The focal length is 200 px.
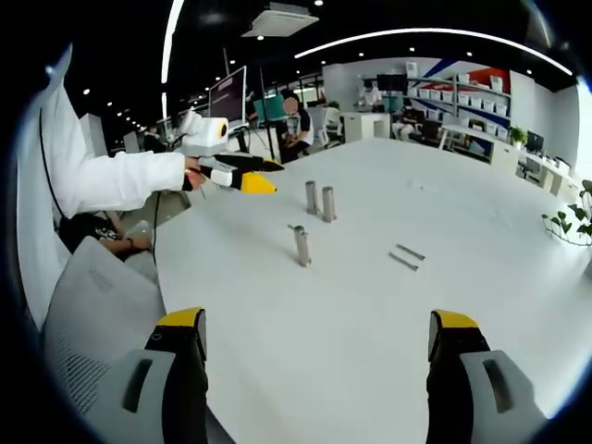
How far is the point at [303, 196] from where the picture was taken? About 0.470m.
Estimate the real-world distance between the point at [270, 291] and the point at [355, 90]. About 5.912m.
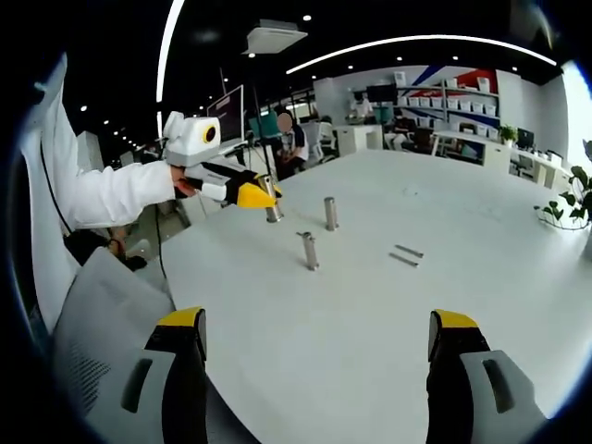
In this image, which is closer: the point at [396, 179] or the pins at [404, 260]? The pins at [404, 260].
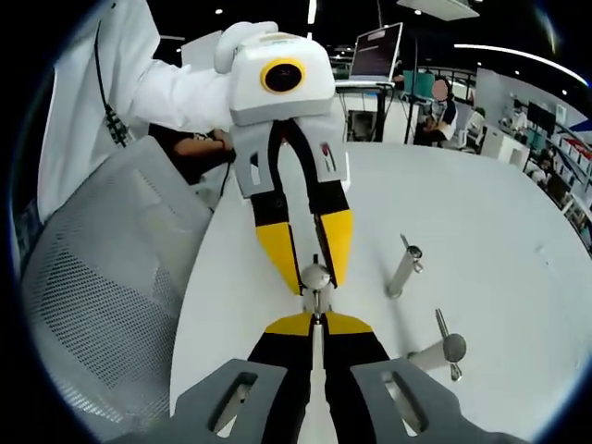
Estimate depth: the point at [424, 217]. About 0.259m.
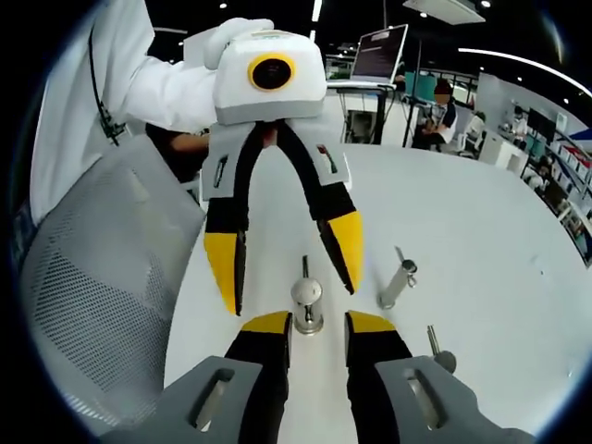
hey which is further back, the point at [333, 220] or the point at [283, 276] The point at [283, 276].
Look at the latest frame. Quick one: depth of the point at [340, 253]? About 0.113m.
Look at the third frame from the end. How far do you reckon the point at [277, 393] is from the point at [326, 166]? About 0.821m.
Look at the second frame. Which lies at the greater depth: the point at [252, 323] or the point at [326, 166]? The point at [326, 166].
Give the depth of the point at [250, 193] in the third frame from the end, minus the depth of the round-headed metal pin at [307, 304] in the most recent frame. 0.121m.
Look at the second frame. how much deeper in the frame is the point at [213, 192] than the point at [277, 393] About 0.082m.
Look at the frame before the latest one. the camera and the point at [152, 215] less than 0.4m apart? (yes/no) Yes.
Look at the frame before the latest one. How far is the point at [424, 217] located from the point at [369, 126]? About 2.615m.
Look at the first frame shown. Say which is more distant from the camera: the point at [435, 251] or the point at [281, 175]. The point at [281, 175].
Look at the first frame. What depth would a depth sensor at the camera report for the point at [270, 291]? About 0.249m.
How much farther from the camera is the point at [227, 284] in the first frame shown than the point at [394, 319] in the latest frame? 0.105m.
